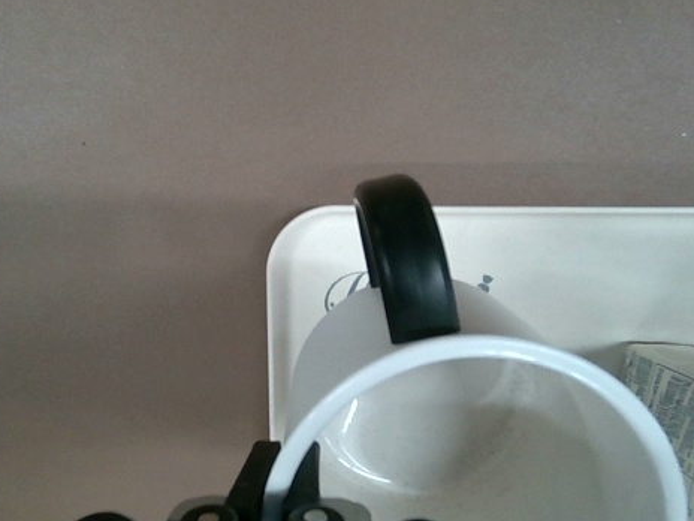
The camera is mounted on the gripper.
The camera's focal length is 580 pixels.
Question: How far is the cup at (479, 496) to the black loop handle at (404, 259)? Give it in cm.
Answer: Estimated: 11.2 centimetres.

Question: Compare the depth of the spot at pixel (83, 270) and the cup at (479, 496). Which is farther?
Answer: The more distant is the spot at pixel (83, 270).

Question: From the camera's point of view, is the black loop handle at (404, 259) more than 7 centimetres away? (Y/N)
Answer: Y

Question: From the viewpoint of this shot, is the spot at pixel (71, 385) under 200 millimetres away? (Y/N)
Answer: N

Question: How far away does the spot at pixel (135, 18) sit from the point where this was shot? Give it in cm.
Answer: The spot at pixel (135, 18) sits about 28.0 centimetres away.

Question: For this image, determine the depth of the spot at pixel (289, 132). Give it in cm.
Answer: Looks like 29.1 centimetres.

